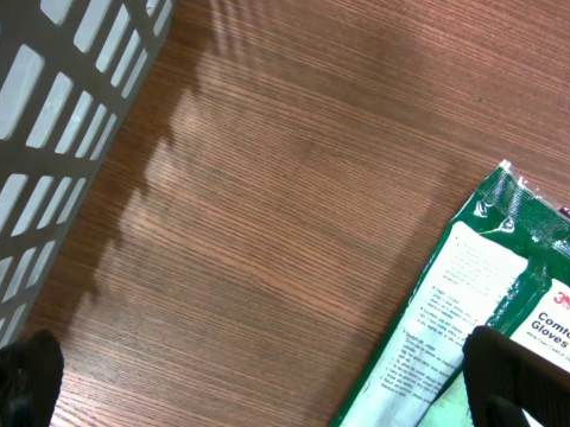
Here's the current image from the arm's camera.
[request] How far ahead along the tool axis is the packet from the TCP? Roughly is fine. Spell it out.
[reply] Thirteen centimetres
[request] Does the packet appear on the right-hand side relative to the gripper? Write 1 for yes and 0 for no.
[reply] 1
